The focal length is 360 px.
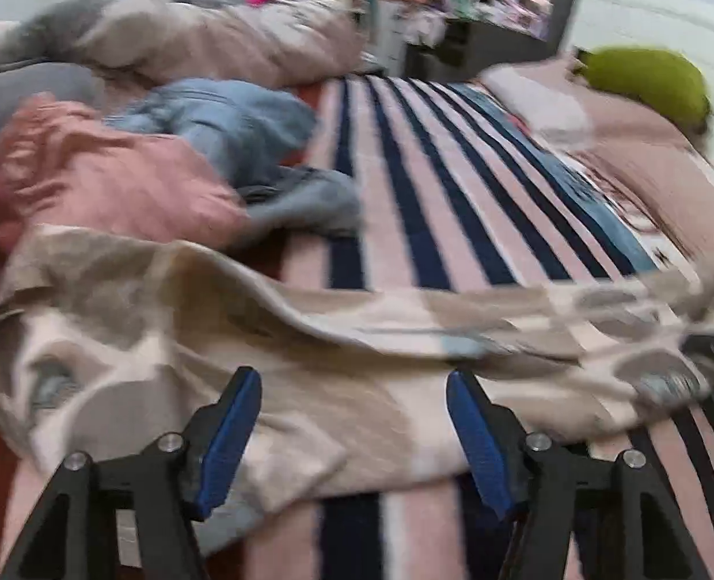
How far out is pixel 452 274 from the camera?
0.296 metres

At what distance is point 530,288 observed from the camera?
0.275 meters

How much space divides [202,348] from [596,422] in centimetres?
23.9

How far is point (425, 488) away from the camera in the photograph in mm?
159

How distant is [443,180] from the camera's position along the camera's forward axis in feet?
1.447

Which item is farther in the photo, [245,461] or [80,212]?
[80,212]

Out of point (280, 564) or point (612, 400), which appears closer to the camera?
point (280, 564)

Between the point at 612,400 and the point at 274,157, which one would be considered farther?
the point at 274,157

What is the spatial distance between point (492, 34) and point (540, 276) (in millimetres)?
1243

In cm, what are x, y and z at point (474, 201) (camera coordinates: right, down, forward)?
(14.5, -10.8, 40.7)

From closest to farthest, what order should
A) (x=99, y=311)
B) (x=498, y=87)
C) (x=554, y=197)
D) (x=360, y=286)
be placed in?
(x=99, y=311) < (x=360, y=286) < (x=554, y=197) < (x=498, y=87)

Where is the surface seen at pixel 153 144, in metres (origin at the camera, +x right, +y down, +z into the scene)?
(-0.140, -0.099, 0.198)

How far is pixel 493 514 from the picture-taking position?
14.8 centimetres

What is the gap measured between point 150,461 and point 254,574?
102 mm

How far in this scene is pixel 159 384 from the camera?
150 millimetres

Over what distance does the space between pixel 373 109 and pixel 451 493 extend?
719 mm

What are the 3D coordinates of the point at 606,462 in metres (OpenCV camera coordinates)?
(0.063, 0.044, 0.065)

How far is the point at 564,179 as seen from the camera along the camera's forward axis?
514 millimetres

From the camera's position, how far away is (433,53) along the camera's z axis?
174.7 centimetres

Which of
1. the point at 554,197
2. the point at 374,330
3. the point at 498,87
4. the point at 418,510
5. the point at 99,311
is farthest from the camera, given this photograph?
the point at 498,87

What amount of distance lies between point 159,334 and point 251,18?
697mm

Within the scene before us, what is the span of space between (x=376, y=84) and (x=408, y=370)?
94.3 centimetres

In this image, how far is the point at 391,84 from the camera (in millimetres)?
924
